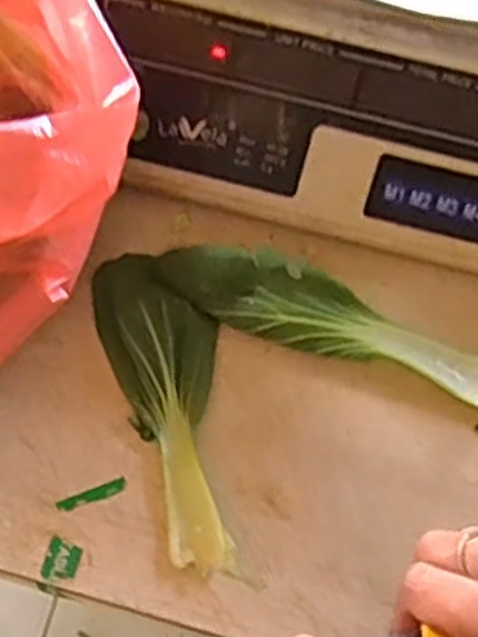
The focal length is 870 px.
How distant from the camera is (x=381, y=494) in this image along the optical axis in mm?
484

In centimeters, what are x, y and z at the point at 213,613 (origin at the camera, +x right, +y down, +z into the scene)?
(-1.3, 15.6, 44.9)

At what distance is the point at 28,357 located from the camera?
0.49 meters

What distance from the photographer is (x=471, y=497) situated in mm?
494

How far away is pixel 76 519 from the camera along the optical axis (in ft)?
1.52

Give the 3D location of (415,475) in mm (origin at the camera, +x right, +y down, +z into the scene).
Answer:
(99, 89, 494)

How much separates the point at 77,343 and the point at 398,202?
0.666ft

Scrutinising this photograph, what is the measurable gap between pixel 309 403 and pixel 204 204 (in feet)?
0.45

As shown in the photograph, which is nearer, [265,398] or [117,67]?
[117,67]

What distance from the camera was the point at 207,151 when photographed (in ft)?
1.71

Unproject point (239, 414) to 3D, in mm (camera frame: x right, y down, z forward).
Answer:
(0, 54, 494)

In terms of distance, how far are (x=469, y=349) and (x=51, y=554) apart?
27.7 centimetres

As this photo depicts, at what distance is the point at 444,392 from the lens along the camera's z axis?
0.51 m

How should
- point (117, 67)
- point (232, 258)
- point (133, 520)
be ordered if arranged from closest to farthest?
point (117, 67)
point (133, 520)
point (232, 258)

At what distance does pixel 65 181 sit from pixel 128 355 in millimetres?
148

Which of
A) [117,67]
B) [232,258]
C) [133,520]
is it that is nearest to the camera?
[117,67]

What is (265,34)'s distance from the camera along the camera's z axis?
503 mm

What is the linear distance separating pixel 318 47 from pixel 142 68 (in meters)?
0.10

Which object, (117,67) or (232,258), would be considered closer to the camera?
(117,67)

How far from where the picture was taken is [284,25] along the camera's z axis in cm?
50.3

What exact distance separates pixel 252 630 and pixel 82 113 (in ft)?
0.89

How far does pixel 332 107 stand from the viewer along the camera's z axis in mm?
512
